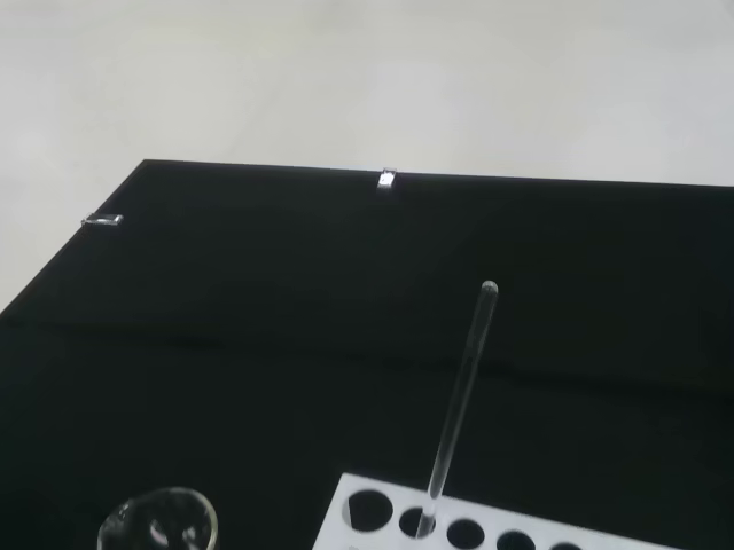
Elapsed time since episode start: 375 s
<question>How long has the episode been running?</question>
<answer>375 s</answer>
<question>How long would a straight line from the rod at pixel (460, 406) to the surface at (579, 315) be (millimeters)? Digits only.</question>
<answer>345</answer>
<question>If I'm looking through this camera, how far away is the surface at (579, 315) (millimeters)? Digits only.</question>
<answer>670</answer>
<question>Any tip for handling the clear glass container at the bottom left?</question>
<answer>Grip it gently and avoid knocking it, since it looks like fragile glass.</answer>
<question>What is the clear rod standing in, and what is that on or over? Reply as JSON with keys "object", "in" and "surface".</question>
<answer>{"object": "clear rod", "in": "a hole in the white rack", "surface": "black cloth-like surface"}</answer>
<question>Can you tell if the surface at (130, 518) is closer to the camera than the rod at pixel (460, 406)? Return a boolean.</question>
<answer>false</answer>
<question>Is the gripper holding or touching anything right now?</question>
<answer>No gripper is visible in the frame, and nothing can be seen being held.</answer>
